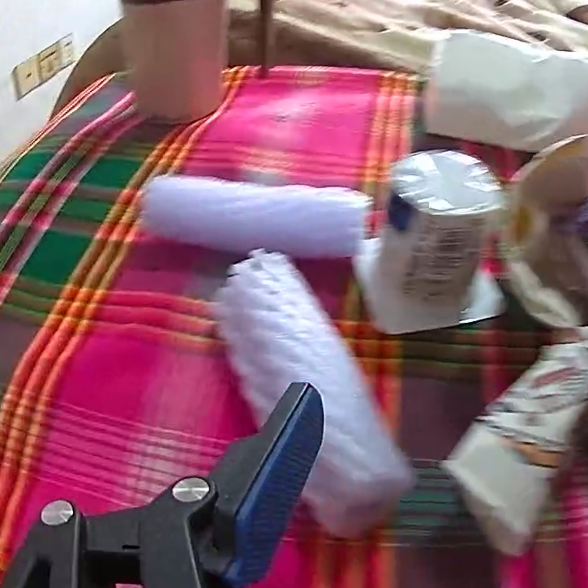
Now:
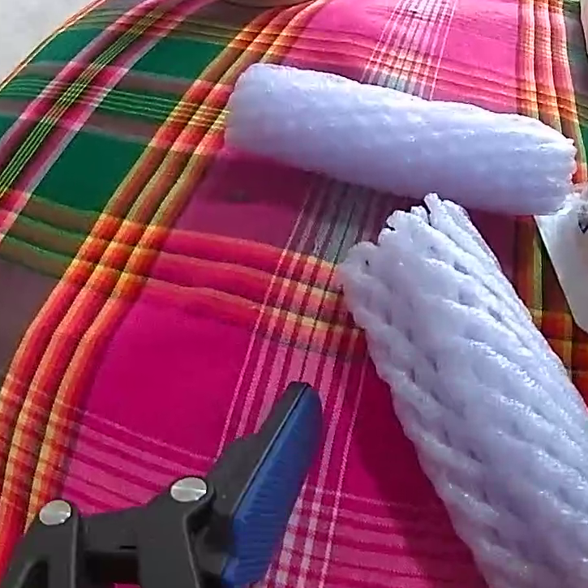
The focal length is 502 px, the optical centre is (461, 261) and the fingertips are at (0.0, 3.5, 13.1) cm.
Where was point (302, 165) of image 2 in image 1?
[192, 242]
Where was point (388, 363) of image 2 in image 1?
[236, 356]
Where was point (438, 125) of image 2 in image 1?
[273, 203]
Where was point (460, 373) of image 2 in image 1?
[270, 353]
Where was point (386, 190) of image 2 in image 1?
[246, 252]
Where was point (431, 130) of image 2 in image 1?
[268, 207]
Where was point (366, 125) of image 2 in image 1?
[228, 210]
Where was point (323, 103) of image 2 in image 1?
[200, 198]
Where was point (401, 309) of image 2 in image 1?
[240, 322]
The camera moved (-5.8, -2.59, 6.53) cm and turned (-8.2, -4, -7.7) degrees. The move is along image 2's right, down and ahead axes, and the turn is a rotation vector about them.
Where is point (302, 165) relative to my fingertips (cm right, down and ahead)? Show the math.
Match in image 1: (192, 242)
Lens distortion: too large to triangulate
Depth by eye ~ 15.3 cm
Right of the camera ~ -5.1 cm
Down from the camera ~ -3.1 cm
From the fingertips = (right, down, depth) - fingertips = (-5.1, -3.1, 15.3) - (0.0, 3.5, 13.1) = (-5.1, -6.6, 2.2) cm
Between the fingers? no
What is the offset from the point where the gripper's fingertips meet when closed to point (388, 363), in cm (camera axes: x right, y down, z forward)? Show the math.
Match in image 1: (236, 356)
Lens distortion: too large to triangulate
Depth by eye ~ 11.5 cm
Right of the camera = (x - centre x) * depth / focal length = (388 - 461) * 11.5 / 502 = -1.7 cm
Down from the camera = (y - centre y) * depth / focal length = (363 - 261) * 11.5 / 502 = 2.3 cm
From the fingertips = (right, down, depth) - fingertips = (-1.7, 2.3, 11.5) - (0.0, 3.5, 13.1) = (-1.7, -1.2, -1.6) cm
Between the fingers? maybe
